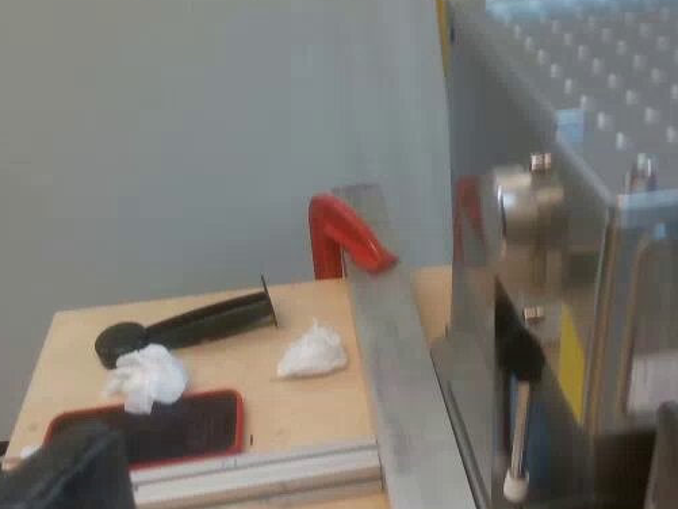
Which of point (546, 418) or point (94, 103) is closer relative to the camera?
point (546, 418)

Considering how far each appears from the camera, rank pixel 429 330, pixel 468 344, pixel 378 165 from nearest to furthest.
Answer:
pixel 468 344
pixel 429 330
pixel 378 165

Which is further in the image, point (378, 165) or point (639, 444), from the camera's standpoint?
point (378, 165)

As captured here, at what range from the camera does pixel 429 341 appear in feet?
2.275

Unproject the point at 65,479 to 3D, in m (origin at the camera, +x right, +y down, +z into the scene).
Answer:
(-0.033, 0.027, 0.099)

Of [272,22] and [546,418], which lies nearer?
[546,418]

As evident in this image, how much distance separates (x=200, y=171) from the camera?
0.976 m

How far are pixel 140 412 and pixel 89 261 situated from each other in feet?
1.449

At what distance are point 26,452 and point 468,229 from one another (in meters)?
0.393

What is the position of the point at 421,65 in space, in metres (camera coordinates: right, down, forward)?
(0.093, -0.213, 0.934)

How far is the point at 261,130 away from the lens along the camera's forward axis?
95.4 centimetres

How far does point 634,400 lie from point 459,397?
26.0 centimetres

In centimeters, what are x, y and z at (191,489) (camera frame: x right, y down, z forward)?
(-9.9, 15.8, 55.3)

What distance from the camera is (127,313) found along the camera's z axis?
777 mm

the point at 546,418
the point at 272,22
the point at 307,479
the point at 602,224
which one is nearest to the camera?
the point at 602,224

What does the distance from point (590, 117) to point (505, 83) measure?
0.057 m

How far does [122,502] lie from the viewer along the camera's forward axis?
11.6cm

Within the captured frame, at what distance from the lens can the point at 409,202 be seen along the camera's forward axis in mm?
1014

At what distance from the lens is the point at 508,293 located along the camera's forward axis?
0.380 meters

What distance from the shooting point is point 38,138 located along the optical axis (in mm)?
950

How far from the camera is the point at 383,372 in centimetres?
60.2

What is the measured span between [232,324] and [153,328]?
0.067m

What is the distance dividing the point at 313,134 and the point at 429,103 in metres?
0.140
